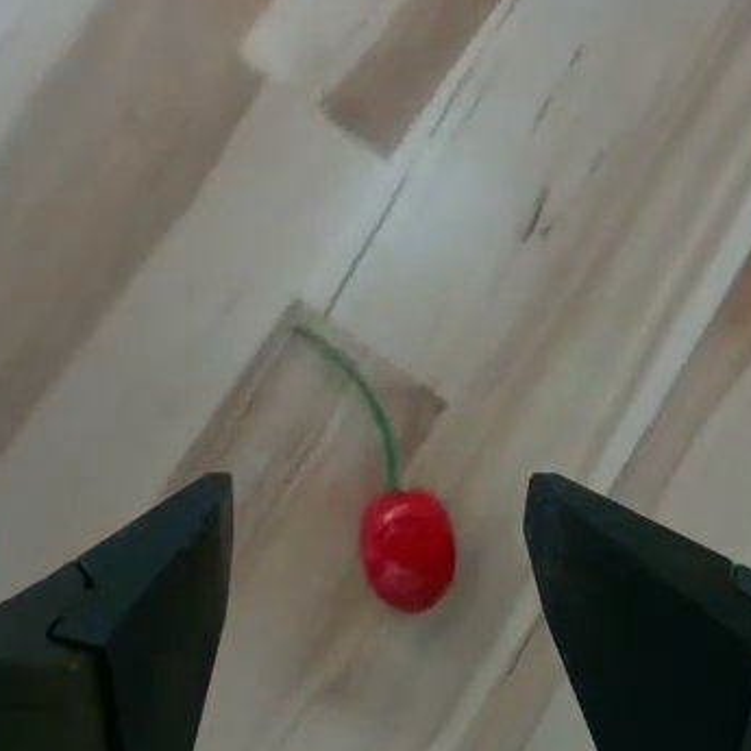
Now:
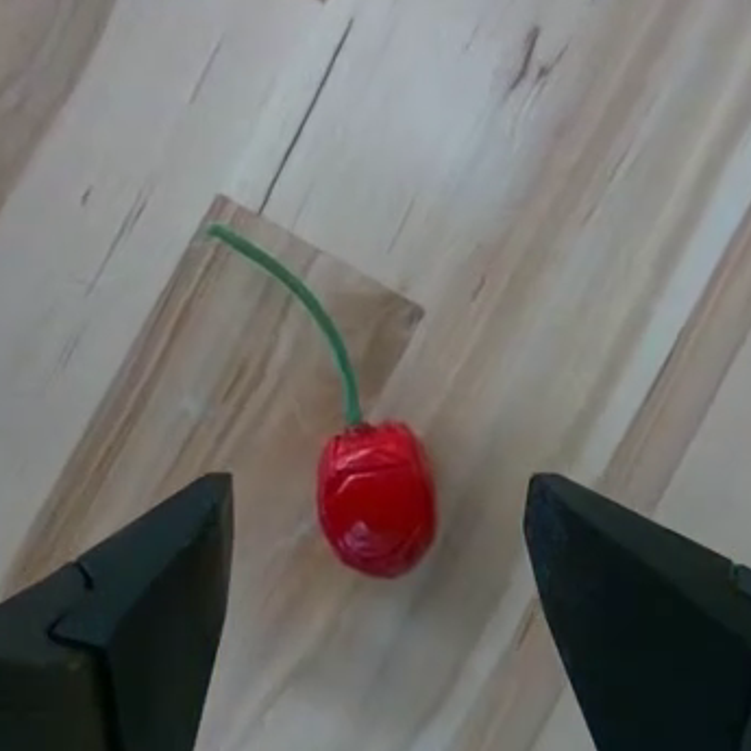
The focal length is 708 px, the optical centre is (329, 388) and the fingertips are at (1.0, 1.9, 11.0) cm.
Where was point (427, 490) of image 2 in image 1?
[449, 541]
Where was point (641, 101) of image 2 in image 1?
[618, 257]
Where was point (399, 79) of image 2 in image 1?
[439, 224]
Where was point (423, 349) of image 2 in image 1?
[444, 434]
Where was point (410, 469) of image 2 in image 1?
[437, 523]
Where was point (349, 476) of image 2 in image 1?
[385, 526]
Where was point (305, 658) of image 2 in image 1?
[334, 679]
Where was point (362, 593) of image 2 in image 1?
[384, 628]
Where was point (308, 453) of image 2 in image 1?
[349, 511]
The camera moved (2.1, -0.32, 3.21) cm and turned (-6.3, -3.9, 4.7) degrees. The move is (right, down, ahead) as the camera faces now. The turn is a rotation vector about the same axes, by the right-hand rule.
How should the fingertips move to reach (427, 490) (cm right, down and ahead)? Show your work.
In image 1: (449, 541)
Lens distortion: small
Without the rotation = (449, 541) rotated by (6.3, 3.9, -4.7) degrees = (506, 451)
Parallax in x = 506 - 427 = 79 px
Pixels from centre = 506 - 329 = 177 px
Depth = (focal length × move right - pixels from centre × move ahead) / parallax = (708 × 2.1 - 177 × 3.21) / 79 = (1486.8 - 568.17) / 79 = 918.63 / 79 = 11.6 cm
Right of the camera = (x - centre x) × depth / focal length = (427 - 329) × 11.6 / 708 = 1.6 cm
Down from the camera = (y - centre y) × depth / focal length = (490 - 388) × 11.6 / 708 = 1.7 cm
Offset = (right, down, depth) - fingertips = (1.6, 1.7, 11.6) - (1.0, 1.9, 11.0) = (0.6, -0.2, 0.6) cm
Would closing now pinch that exact spot? maybe
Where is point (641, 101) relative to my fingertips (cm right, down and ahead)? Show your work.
In image 1: (618, 257)
Lens distortion: small
Without the rotation = (618, 257) rotated by (6.3, 3.9, -4.7) degrees = (670, 142)
Parallax in y = 142 - 101 = 41 px
Pixels from centre = 142 - 388 = -246 px
Depth = (focal length × move down - pixels from centre × move ahead) / parallax = (708 × (-0.32) - (-246) × 3.21) / 41 = (-226.56 - (-789.66)) / 41 = 563.1 / 41 = 13.7 cm
Right of the camera = (x - centre x) × depth / focal length = (641 - 329) × 13.7 / 708 = 6.0 cm
Down from the camera = (y - centre y) × depth / focal length = (101 - 388) × 13.7 / 708 = -5.6 cm
Offset = (right, down, depth) - fingertips = (6.0, -5.6, 13.7) - (1.0, 1.9, 11.0) = (5.0, -7.5, 2.7) cm
Would closing now pinch that exact spot? no
